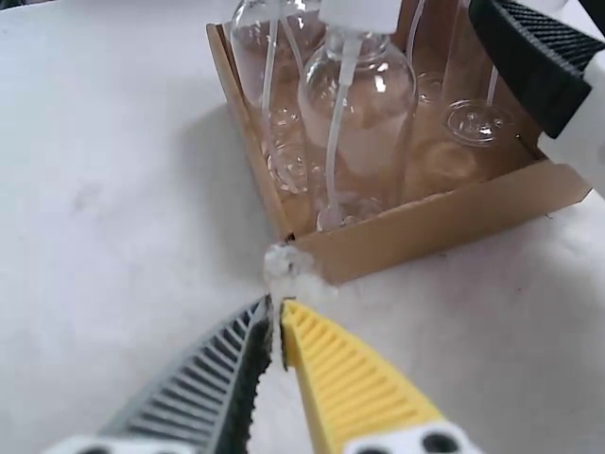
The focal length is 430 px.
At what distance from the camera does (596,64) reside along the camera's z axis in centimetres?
11.7

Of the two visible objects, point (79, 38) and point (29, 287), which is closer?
point (29, 287)

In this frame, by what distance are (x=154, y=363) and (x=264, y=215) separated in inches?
3.54

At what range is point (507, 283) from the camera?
0.195 metres

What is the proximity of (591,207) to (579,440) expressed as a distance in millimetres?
115

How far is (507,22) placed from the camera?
0.461 ft

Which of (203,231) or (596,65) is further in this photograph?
(203,231)

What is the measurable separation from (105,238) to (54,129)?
0.108 metres

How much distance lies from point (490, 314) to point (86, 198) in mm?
221

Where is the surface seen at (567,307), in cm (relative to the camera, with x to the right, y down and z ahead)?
(11.5, 3.4, 18.6)

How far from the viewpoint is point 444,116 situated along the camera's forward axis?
0.258 m

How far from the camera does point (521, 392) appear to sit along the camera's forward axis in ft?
0.550

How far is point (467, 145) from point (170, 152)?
0.176m

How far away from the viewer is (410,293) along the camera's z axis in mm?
196

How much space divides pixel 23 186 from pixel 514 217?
272 mm

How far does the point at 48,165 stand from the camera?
0.263m

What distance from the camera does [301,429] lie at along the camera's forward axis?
166 mm

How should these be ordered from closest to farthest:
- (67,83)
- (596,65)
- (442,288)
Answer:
(596,65), (442,288), (67,83)

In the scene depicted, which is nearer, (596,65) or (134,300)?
(596,65)

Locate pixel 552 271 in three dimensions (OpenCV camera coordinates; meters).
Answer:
(0.114, 0.020, 0.196)

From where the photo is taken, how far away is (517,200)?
193 millimetres

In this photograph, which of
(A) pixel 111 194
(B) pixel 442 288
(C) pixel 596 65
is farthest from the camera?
(A) pixel 111 194

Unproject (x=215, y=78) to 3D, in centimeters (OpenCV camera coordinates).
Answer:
(-6.2, -10.7, 30.4)
